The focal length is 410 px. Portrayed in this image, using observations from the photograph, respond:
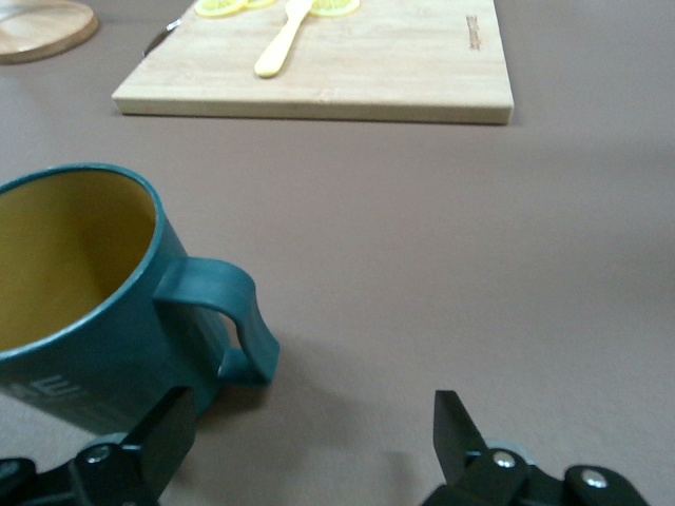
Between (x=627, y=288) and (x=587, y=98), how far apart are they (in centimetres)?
18.5

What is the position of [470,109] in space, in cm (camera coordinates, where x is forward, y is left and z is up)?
(30.5, -9.8, 11.1)

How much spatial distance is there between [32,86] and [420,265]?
16.67 inches

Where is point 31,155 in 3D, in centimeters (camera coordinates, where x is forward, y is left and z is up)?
(32.5, 24.8, 8.2)

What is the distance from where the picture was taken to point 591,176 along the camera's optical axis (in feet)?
0.877

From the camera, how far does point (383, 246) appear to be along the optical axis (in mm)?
242

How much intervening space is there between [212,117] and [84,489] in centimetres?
30.7

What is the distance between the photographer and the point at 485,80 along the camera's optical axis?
0.321 meters

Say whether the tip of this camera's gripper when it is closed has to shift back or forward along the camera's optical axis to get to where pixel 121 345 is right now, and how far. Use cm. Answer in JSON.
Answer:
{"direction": "back", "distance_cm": 4.0}

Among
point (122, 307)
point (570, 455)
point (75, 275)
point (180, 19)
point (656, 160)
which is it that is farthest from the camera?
point (180, 19)

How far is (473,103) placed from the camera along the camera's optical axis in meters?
0.303

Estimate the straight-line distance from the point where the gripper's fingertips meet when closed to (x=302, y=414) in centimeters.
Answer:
2.2

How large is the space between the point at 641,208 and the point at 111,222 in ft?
0.957

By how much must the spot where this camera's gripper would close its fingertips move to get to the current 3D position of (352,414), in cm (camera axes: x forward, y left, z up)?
(1.8, -1.6, -0.8)

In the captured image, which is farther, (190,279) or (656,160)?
(656,160)

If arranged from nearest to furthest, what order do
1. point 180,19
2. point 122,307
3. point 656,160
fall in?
1. point 122,307
2. point 656,160
3. point 180,19

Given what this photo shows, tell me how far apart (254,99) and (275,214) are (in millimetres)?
120

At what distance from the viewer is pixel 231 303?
13.0cm

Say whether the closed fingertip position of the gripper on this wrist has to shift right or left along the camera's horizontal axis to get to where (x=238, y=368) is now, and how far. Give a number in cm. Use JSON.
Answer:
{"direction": "left", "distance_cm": 3.6}

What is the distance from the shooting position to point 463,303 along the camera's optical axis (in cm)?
21.4

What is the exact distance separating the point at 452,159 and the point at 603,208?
9.9cm

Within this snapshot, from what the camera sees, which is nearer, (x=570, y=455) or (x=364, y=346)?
(x=570, y=455)

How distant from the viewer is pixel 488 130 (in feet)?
1.003

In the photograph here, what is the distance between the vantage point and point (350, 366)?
7.74 inches

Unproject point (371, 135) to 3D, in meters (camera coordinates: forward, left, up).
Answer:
(0.311, -0.024, 0.093)

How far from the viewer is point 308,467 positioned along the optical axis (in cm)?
16.9

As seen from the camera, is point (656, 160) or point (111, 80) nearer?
point (656, 160)
